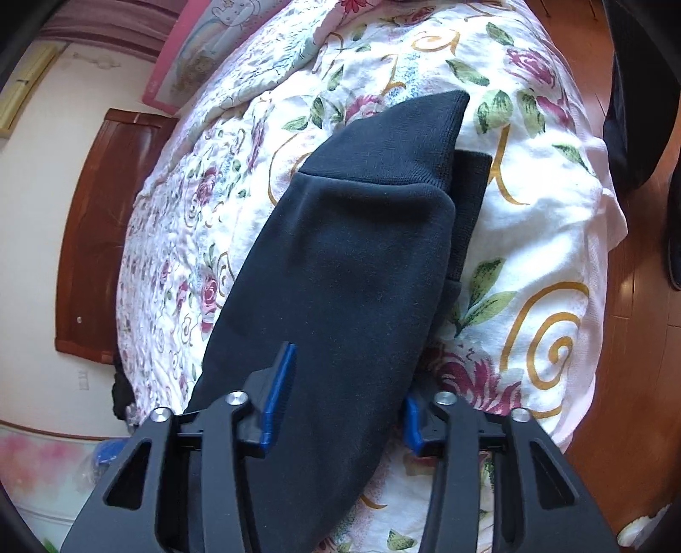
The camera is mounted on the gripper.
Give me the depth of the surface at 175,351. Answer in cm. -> Approximately 33.9 centimetres.
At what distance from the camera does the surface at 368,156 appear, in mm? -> Somewhere near 110 millimetres.
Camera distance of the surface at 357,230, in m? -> That's 0.112 metres.
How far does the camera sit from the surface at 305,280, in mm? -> Looks like 136 millimetres.
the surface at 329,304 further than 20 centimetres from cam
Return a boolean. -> False
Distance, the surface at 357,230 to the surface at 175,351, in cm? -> I get 37.1 centimetres.
